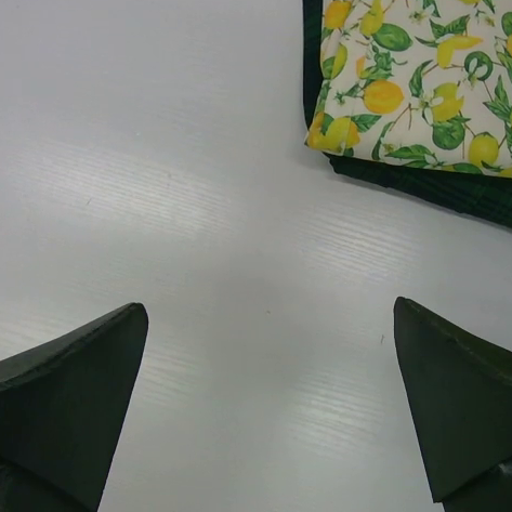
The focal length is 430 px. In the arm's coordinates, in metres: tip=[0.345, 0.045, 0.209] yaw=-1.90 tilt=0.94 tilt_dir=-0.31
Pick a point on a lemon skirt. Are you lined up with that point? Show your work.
Lemon skirt: pixel (476, 68)
Where the gripper would land, going straight down: (286, 296)
Offset right in the picture ≈ 0.121 m
Offset up in the picture ≈ 0.140 m
Picture right, in the arm's axes = (cos(yaw), sin(yaw)) = (cos(-1.90), sin(-1.90)) = (-0.323, -0.946)
Picture up, in the arm's axes = (-sin(yaw), cos(yaw)) = (0.946, -0.323)
Move = offset right · picture right + offset up · picture up = 0.121 · (-0.323, -0.946) + 0.140 · (0.946, -0.323) = (0.093, -0.160) m
Target = tip + move = (0.345, 0.045) + (0.093, -0.160) = (0.438, -0.115) m
Distance to move = √(0.093² + (-0.160)²) = 0.185 m
Lined up (within 0.02 m)? 0.185 ≥ 0.02, so no
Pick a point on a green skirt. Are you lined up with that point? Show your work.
Green skirt: pixel (498, 204)
Where the gripper would land, going straight down: (286, 296)
Offset right in the picture ≈ 0.151 m
Offset up in the picture ≈ 0.064 m
Picture right, in the arm's axes = (cos(yaw), sin(yaw)) = (cos(-1.90), sin(-1.90)) = (-0.323, -0.946)
Picture up, in the arm's axes = (-sin(yaw), cos(yaw)) = (0.946, -0.323)
Move = offset right · picture right + offset up · picture up = 0.151 · (-0.323, -0.946) + 0.064 · (0.946, -0.323) = (0.012, -0.164) m
Target = tip + move = (0.345, 0.045) + (0.012, -0.164) = (0.357, -0.119) m
Distance to move = √(0.012² + (-0.164)²) = 0.164 m
Lined up (within 0.02 m)? 0.164 ≥ 0.02, so no
